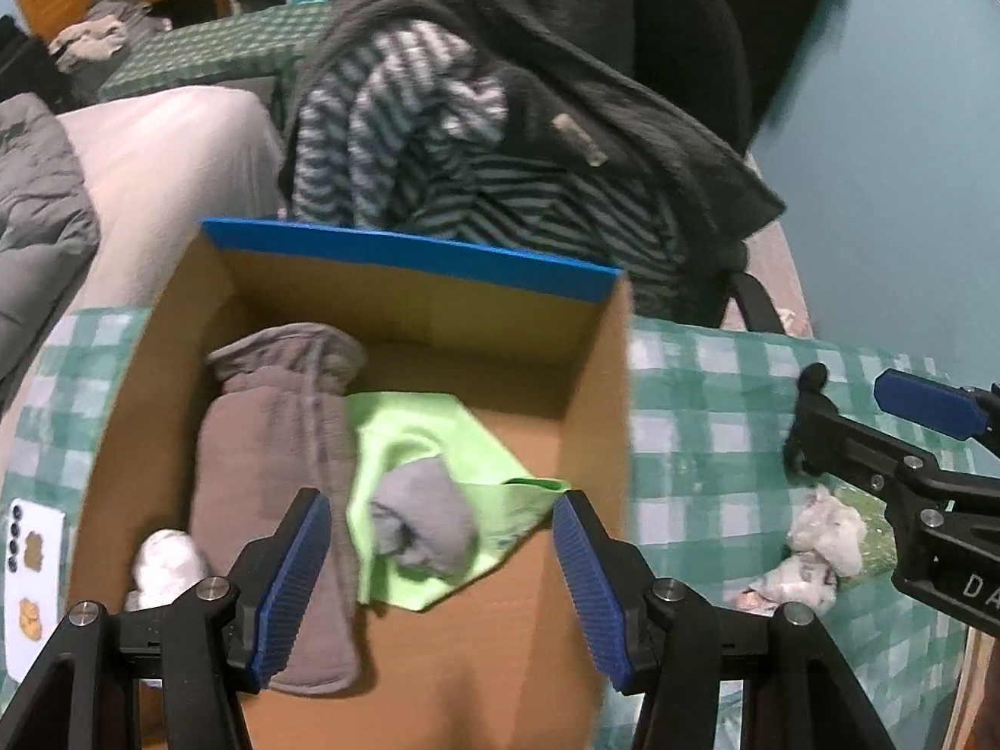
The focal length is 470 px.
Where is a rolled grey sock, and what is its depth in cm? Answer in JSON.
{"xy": [436, 519], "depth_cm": 22.7}
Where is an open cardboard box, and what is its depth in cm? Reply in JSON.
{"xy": [585, 411], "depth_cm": 23.7}
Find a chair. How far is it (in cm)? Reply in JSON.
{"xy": [684, 32], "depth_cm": 31.3}
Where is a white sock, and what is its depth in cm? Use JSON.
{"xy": [169, 560], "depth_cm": 19.3}
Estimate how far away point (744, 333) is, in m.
0.32
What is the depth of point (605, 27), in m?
0.33
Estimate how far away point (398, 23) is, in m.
0.30
